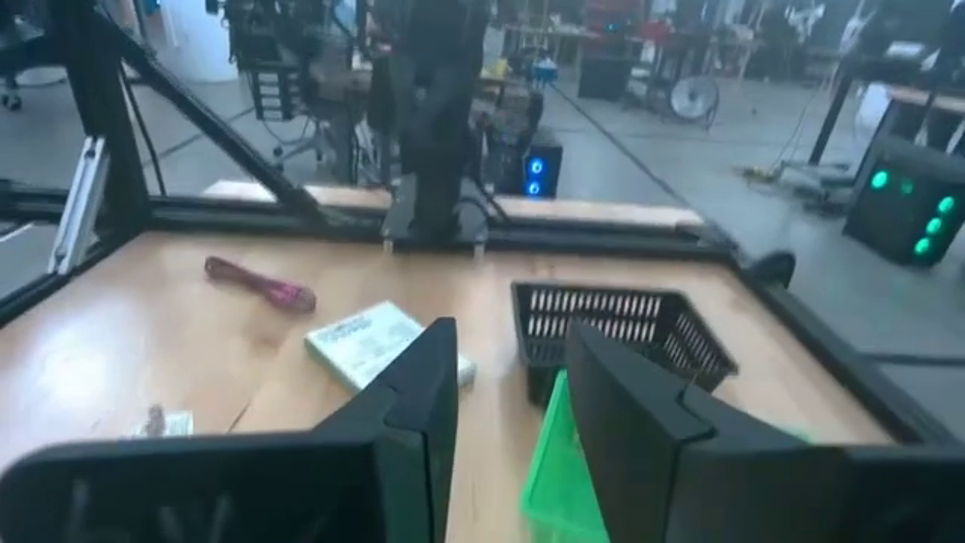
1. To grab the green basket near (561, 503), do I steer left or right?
Right, judging by the image.
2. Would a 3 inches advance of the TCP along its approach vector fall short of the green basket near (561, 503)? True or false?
true
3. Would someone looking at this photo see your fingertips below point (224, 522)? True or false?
False.
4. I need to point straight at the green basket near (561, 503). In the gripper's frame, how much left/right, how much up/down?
It's 1.5 inches right and 6.9 inches down in the gripper's frame.
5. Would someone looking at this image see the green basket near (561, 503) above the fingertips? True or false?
False.
